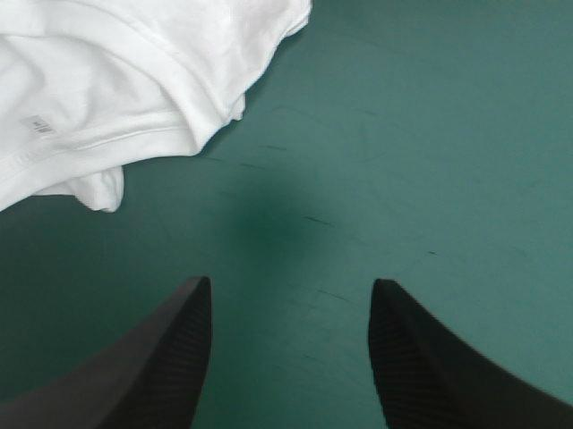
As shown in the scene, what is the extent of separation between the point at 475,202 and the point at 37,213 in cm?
27.0

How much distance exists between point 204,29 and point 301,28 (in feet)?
0.195

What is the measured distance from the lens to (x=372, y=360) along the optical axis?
117 mm

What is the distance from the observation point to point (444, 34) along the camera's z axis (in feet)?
0.912

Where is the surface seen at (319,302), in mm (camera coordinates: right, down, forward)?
(21, 69, 279)

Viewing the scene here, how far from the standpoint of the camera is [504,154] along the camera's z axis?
282 mm

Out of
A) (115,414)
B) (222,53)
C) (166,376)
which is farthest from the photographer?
(222,53)

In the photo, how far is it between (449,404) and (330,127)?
0.220 metres

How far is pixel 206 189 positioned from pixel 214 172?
12 millimetres

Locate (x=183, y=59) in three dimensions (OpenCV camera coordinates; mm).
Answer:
(-57, -75, 248)

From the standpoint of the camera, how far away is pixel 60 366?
27.3cm

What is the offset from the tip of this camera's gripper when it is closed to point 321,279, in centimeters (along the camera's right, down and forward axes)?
(2.1, 2.2, 15.6)

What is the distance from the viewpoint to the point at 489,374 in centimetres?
7.6

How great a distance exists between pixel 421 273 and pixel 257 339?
112mm

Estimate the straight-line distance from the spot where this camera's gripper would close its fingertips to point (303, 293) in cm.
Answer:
16.0

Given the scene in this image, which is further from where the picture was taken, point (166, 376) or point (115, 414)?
point (166, 376)

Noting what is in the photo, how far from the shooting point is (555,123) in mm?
284

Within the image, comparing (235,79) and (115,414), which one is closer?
(115,414)

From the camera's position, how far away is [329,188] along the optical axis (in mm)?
277

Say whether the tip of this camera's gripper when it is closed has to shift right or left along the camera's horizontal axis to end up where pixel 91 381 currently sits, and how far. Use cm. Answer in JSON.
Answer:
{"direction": "left", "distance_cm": 3.2}

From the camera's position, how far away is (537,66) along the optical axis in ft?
0.925

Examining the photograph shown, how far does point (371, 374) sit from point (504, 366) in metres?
0.086

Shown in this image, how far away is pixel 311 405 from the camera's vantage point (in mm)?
282

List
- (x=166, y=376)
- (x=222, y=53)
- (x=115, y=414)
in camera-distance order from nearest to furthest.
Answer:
(x=115, y=414) → (x=166, y=376) → (x=222, y=53)

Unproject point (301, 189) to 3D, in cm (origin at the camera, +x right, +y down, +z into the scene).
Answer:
(1.0, -0.3, 27.6)

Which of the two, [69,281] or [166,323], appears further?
[69,281]

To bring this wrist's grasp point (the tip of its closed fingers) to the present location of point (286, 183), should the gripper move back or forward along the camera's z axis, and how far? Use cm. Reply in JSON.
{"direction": "forward", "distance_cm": 15.3}
